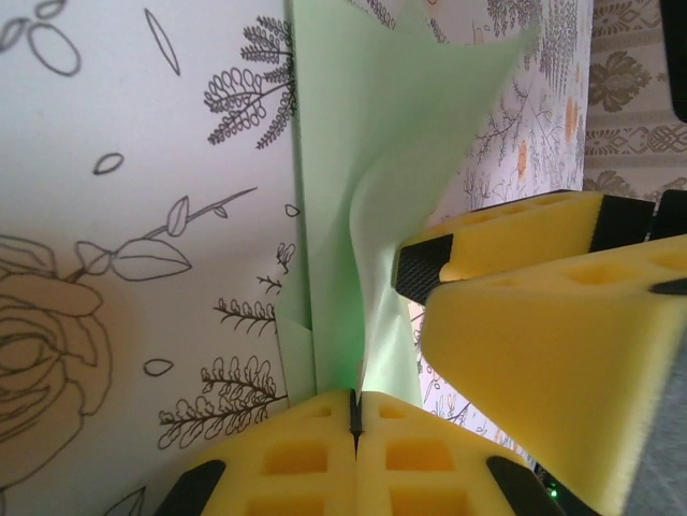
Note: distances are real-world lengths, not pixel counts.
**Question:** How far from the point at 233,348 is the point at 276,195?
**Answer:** It's about 3.0 cm.

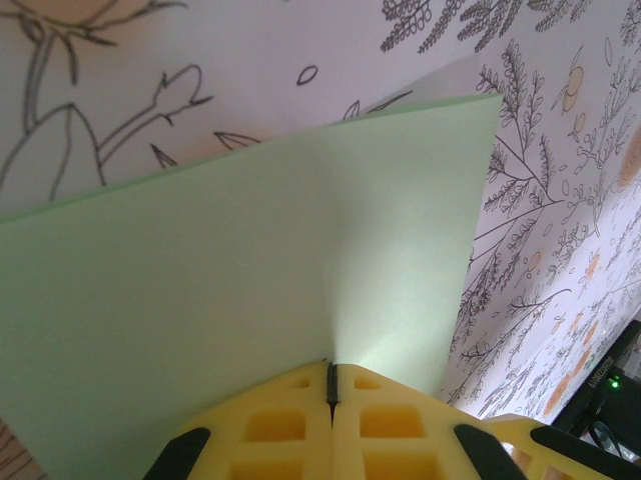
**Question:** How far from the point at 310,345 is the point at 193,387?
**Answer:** It's about 2.6 cm.

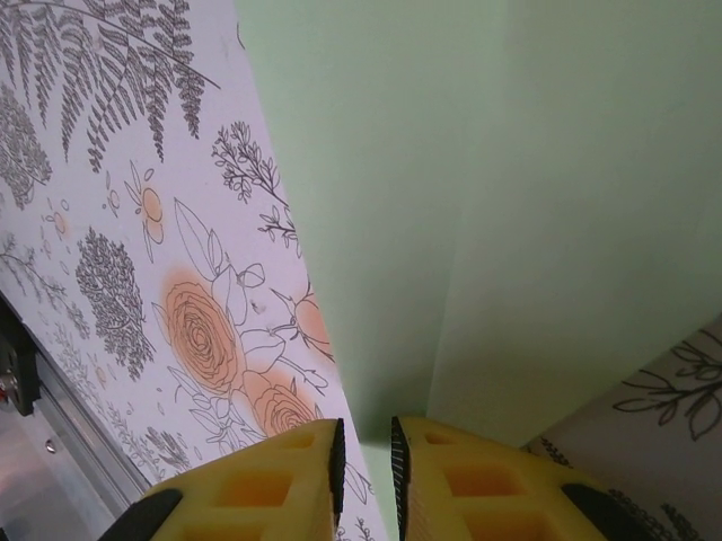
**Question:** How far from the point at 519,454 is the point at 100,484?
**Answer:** It's about 27.6 cm.

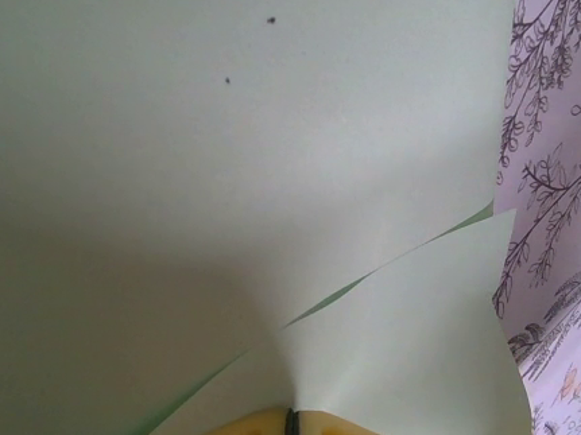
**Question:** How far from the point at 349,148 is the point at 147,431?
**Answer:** It's about 5.1 cm.

